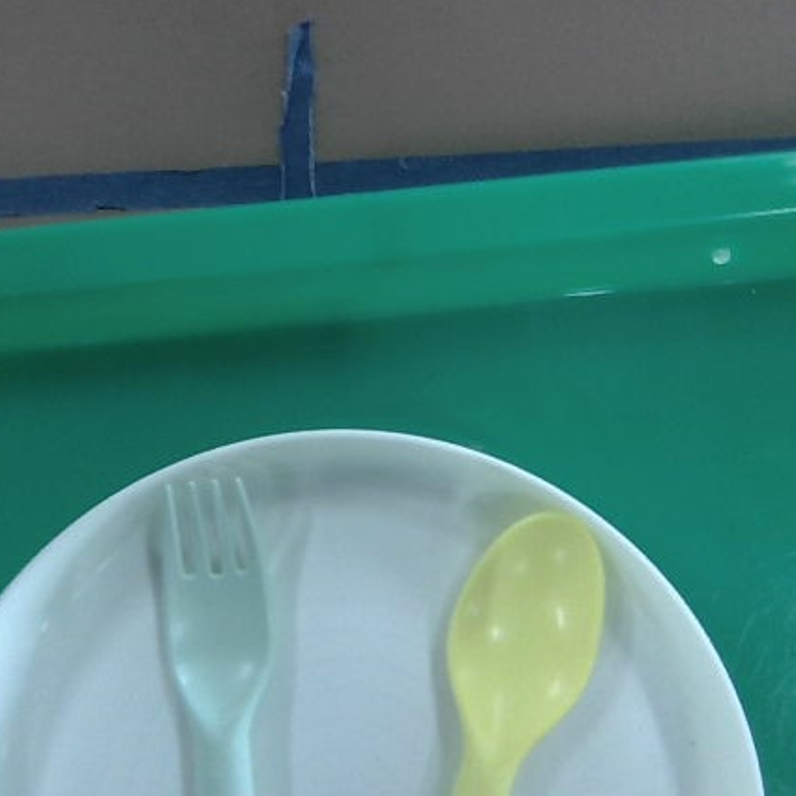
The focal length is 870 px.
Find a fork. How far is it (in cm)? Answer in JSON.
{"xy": [218, 617], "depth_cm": 21.0}
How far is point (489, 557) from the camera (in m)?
0.21
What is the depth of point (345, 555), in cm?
21.0
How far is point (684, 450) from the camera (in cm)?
21.4
